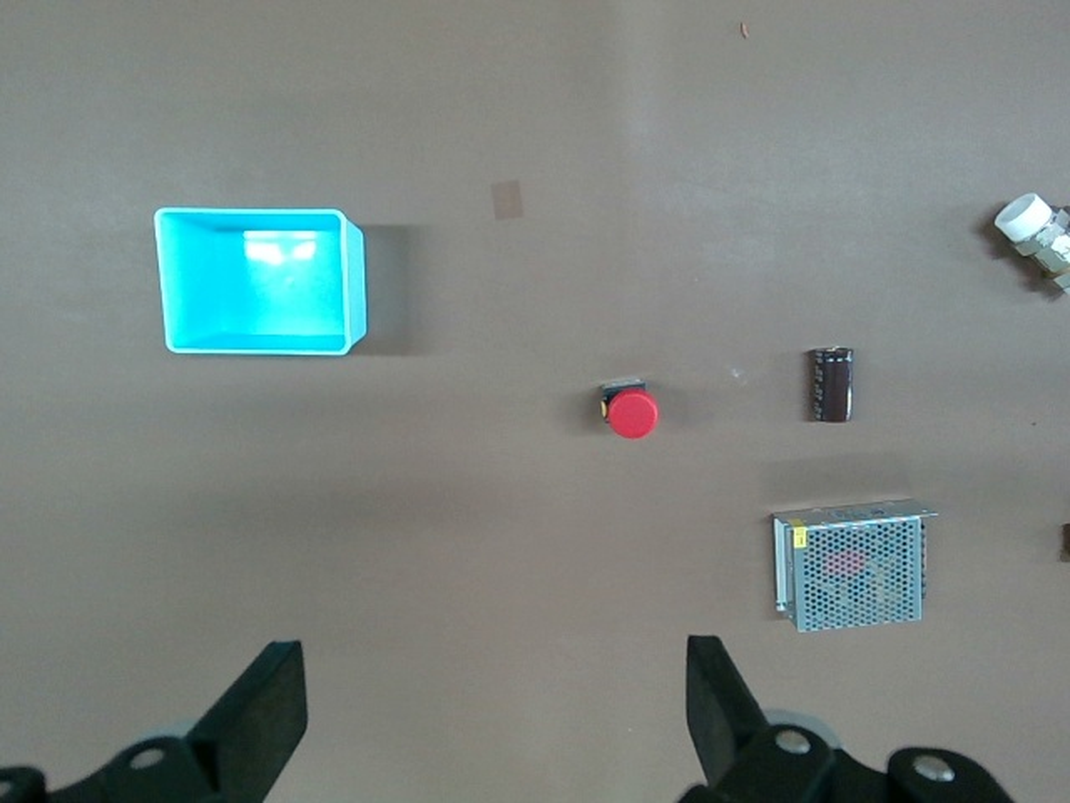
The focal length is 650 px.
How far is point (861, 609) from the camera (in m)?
0.569
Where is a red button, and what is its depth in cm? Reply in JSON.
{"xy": [632, 409], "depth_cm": 49.6}
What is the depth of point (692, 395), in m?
0.568
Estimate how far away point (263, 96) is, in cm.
52.6
